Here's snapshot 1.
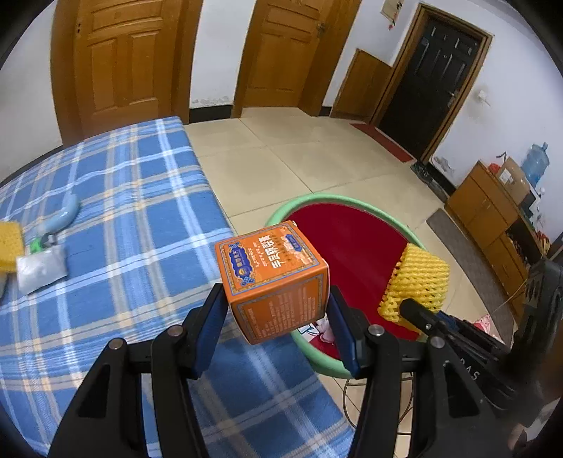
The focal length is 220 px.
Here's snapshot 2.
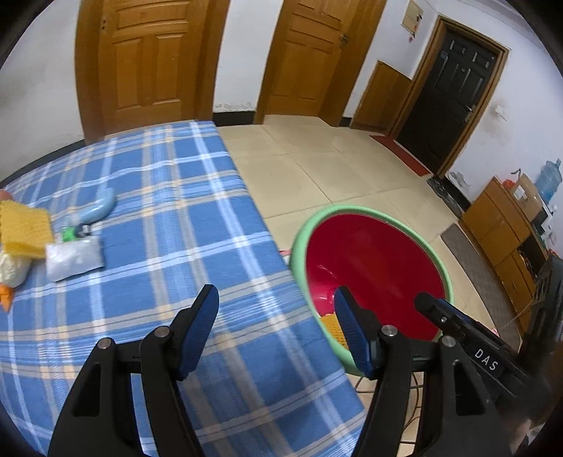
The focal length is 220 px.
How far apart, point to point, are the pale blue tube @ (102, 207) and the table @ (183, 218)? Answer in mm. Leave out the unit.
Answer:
98
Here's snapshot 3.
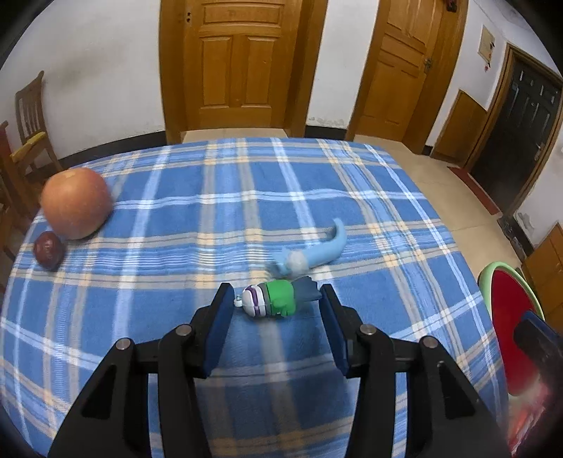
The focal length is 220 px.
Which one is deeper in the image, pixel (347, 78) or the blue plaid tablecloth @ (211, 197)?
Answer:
pixel (347, 78)
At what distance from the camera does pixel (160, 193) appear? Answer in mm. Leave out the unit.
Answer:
191
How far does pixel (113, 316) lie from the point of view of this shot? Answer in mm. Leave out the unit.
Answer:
110
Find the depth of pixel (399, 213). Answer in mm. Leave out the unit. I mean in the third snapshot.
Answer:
210
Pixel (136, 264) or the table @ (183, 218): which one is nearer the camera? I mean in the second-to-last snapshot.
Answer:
pixel (136, 264)
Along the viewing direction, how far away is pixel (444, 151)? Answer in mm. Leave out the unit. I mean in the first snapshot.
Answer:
1707
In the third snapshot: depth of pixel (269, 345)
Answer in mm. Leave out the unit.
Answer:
119
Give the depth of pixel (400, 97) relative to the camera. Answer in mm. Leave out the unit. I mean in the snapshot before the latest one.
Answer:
1932
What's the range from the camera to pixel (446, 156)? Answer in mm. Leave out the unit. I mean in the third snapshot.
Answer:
1832
